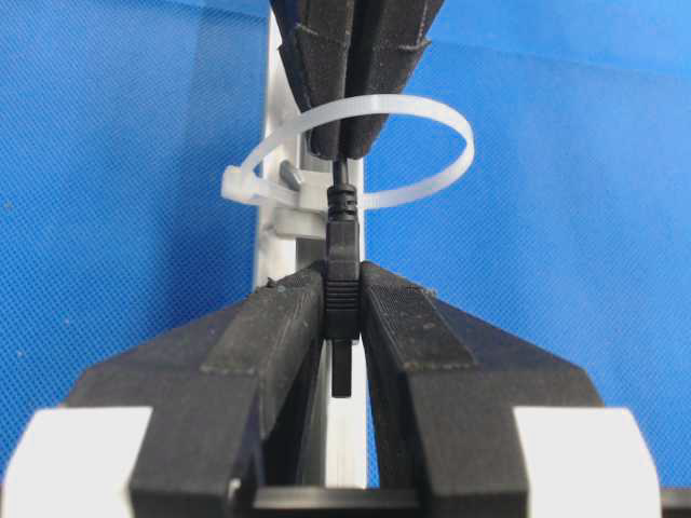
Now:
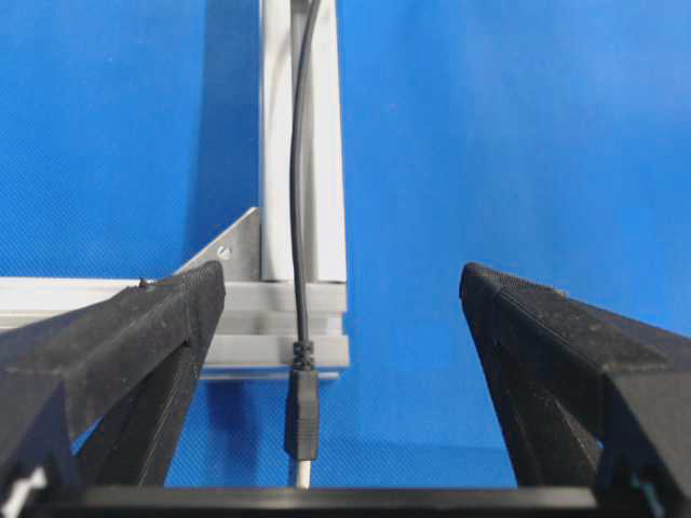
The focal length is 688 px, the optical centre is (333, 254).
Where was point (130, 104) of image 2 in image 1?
hidden
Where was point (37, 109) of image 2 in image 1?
out of view
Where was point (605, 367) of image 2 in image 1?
on the gripper
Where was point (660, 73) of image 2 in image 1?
out of view
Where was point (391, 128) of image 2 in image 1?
hidden
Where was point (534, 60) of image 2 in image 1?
[660, 315]
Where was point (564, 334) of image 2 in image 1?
on the gripper
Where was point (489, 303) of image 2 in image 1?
on the gripper
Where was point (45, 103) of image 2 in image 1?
out of view
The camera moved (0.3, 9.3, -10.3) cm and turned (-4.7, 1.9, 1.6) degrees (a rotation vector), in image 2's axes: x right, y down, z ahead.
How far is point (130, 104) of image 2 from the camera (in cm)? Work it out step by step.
Match in image 1: hidden, so can't triangulate
Depth by eye ≈ 28.1 cm
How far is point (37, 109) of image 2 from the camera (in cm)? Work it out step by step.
Match in image 1: out of view, so can't triangulate
Depth by eye ≈ 27.2 cm
